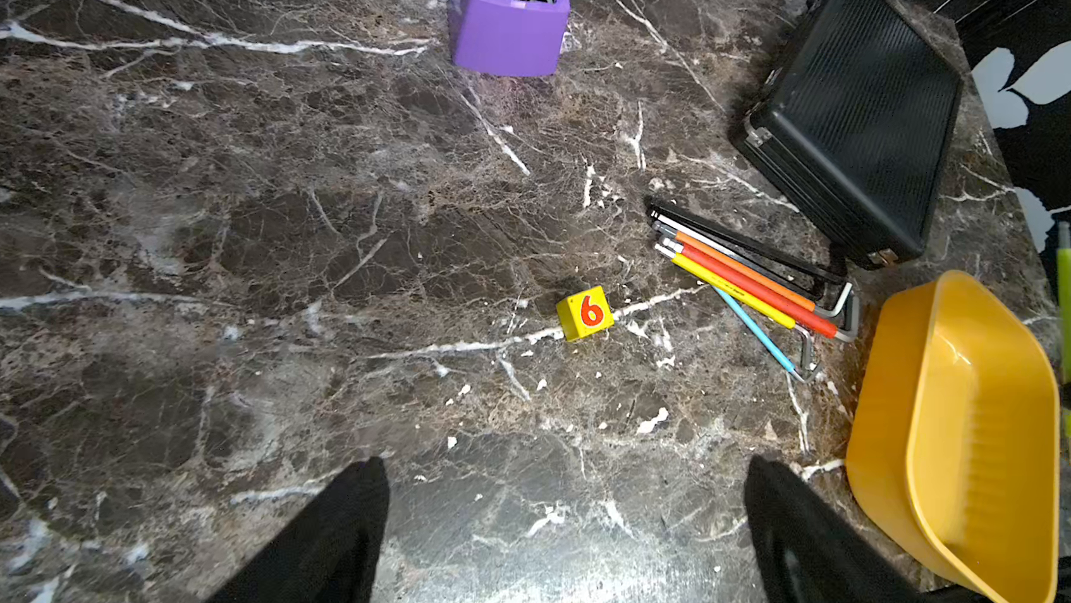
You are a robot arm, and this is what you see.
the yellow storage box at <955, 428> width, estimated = 191 millimetres
